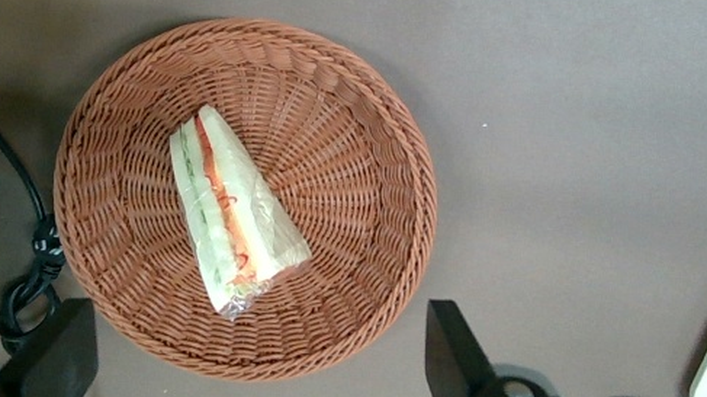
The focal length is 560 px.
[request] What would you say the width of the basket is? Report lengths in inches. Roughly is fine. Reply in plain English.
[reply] Just about 11 inches.
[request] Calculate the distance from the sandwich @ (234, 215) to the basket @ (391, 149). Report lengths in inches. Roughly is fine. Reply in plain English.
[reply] Roughly 5 inches in a straight line.
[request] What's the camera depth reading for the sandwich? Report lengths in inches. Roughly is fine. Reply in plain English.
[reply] 15 inches.
